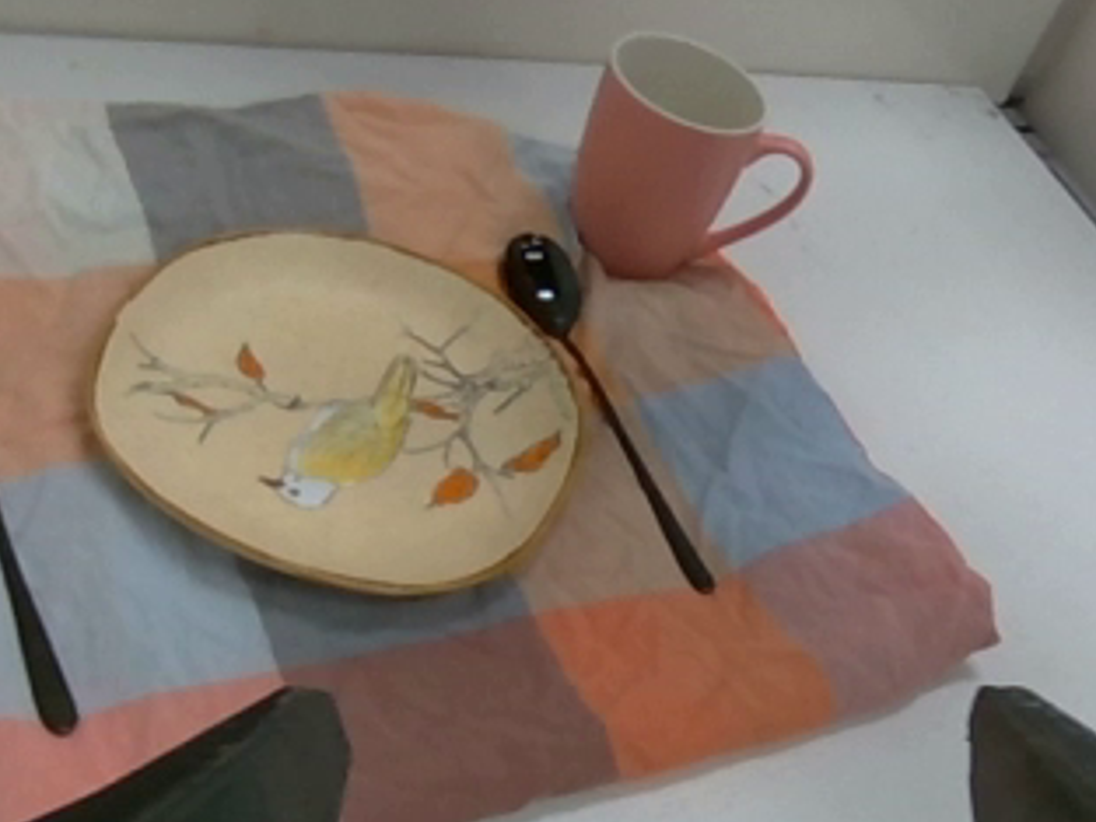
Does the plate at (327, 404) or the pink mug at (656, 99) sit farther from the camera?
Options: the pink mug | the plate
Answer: the pink mug
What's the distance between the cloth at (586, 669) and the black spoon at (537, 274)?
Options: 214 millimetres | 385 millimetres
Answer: 214 millimetres
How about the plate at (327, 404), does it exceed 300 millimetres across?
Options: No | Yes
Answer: No
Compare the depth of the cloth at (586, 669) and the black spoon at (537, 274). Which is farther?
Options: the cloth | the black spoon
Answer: the black spoon
